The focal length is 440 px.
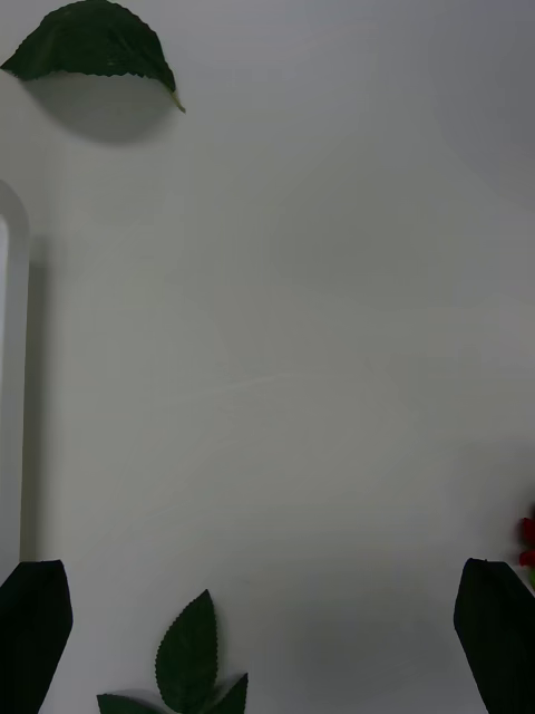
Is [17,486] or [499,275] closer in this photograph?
[17,486]

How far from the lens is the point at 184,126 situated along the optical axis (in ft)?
0.943

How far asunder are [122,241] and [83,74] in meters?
0.112

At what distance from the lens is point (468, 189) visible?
1.003ft

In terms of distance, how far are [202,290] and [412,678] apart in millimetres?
306

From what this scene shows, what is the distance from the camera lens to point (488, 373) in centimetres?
30.7

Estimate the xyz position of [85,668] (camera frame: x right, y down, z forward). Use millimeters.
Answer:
(-117, 204, 282)

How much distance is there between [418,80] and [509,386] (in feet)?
0.737

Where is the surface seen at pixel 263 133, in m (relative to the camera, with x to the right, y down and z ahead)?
(-0.001, -0.151, 0.292)

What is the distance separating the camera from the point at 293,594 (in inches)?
11.60

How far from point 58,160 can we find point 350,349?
0.228m

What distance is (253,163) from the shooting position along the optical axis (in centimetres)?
29.2

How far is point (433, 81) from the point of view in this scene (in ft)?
0.996

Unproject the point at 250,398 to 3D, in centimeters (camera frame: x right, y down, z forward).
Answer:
(-1.0, 2.8, 29.2)

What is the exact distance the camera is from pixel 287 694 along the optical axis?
0.294 meters

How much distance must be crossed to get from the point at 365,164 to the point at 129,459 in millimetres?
254

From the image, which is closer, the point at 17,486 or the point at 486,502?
the point at 17,486

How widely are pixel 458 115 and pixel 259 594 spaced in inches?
14.14

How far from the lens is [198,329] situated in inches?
11.36

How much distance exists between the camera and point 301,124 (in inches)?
11.61
